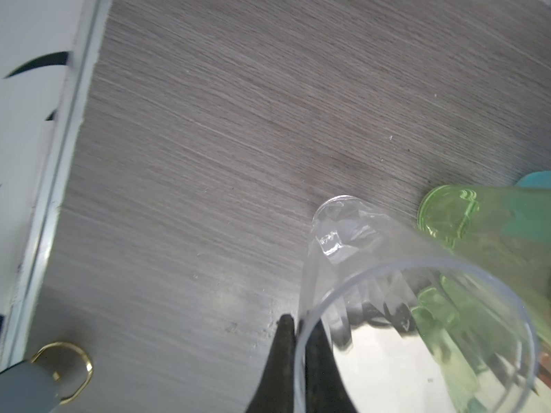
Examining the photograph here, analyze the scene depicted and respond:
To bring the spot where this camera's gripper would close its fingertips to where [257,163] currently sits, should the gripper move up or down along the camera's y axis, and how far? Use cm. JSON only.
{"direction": "up", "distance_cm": 8.6}

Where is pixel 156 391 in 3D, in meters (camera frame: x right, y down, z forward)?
(-0.132, 0.194, 0.279)

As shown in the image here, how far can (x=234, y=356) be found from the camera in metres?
0.264

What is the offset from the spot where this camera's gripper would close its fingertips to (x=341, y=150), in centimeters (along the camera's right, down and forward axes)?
(5.4, -9.8, 11.8)

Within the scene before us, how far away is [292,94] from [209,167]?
0.101 meters

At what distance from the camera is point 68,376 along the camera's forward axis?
280 millimetres

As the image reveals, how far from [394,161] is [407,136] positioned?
0.025 m

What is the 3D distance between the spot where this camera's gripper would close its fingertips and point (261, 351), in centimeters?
19.5

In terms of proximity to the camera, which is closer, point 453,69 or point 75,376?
point 453,69

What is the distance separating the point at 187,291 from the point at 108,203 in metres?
0.111

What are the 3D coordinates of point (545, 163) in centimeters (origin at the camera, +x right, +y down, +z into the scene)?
(26.9, -4.0, 20.4)

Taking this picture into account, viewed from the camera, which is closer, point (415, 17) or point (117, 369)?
point (415, 17)

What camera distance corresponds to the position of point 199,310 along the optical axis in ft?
0.839

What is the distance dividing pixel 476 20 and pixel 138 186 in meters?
0.344

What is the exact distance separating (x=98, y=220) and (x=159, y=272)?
75mm

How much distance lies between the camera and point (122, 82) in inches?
8.55

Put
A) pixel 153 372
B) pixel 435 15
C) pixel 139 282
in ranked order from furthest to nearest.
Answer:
pixel 153 372 → pixel 139 282 → pixel 435 15

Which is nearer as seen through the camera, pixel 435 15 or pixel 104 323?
pixel 435 15

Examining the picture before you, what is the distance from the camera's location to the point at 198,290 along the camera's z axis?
0.252 metres

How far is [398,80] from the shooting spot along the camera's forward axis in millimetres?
199

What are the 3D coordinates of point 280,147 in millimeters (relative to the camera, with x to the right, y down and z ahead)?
(6, -53, 218)

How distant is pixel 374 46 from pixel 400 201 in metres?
0.137

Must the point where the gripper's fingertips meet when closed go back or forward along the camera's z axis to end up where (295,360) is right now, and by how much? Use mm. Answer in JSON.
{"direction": "back", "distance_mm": 22}

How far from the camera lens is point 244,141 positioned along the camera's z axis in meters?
0.219

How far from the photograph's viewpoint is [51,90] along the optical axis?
25.0 cm

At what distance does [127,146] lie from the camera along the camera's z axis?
22.8cm

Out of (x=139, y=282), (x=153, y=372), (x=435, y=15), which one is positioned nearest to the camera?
(x=435, y=15)
